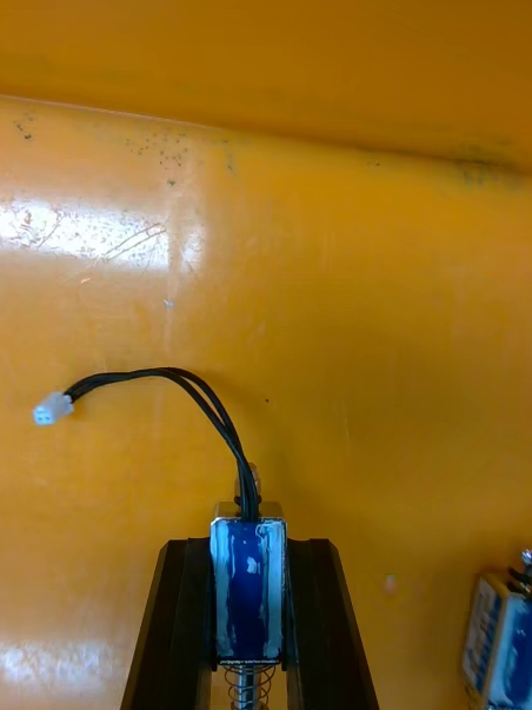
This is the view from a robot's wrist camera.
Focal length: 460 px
Seen from the camera, the surface at x=371, y=178 lies at a depth of 0.120 m.
The surface at x=260, y=297 lies at a distance from the surface at x=237, y=203 of about 0.025 m.
From the viewpoint of this photo, the surface at x=413, y=273 is 0.122 m away.
Taking the surface at x=198, y=582 as the reference, the surface at x=260, y=297 is farther away by 0.031 m.
Looking through the camera, the surface at x=92, y=490 is about 0.121 m away.
The surface at x=137, y=326 and the surface at x=198, y=582 are 0.062 m apart.
The estimated distance from the surface at x=92, y=490 to the surface at x=371, y=178 is 0.110 m.
